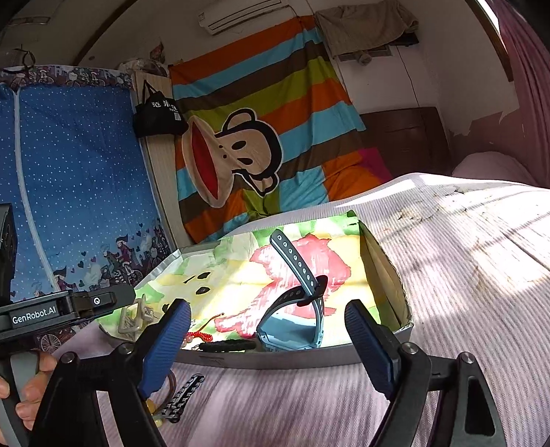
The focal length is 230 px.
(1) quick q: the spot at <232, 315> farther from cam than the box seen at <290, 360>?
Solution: yes
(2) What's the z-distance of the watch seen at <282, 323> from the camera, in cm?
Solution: Depth: 18.4 centimetres.
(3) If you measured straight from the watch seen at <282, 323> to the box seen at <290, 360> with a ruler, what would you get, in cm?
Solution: About 3.8 centimetres.
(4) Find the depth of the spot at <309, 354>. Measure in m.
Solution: Around 0.144 metres.
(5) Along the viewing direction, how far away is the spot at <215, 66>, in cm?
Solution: Roughly 144.7 centimetres from the viewpoint.
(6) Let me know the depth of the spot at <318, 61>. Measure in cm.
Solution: Roughly 132.7 centimetres.
